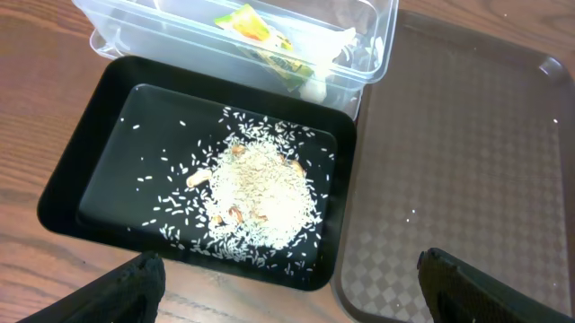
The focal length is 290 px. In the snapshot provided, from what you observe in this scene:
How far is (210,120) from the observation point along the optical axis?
336 mm

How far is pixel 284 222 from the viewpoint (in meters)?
0.314

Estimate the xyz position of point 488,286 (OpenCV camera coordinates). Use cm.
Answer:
(4.6, 2.9, 6.7)

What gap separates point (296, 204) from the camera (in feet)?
1.053

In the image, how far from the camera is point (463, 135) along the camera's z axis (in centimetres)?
37.8

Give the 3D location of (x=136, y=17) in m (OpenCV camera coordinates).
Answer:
(-0.141, -0.133, 0.266)

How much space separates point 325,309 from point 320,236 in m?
0.074

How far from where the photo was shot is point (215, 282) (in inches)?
11.52

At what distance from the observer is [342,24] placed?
38.4 cm

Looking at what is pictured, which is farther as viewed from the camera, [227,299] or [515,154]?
[515,154]

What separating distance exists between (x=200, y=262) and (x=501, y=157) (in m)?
0.390

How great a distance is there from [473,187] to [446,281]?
1.093 ft

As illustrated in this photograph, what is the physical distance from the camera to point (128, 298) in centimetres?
7.6

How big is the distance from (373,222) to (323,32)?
10.04 inches

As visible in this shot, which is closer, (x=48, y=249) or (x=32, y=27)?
(x=48, y=249)

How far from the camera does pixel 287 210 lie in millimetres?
318

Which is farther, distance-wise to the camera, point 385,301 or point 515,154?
point 515,154
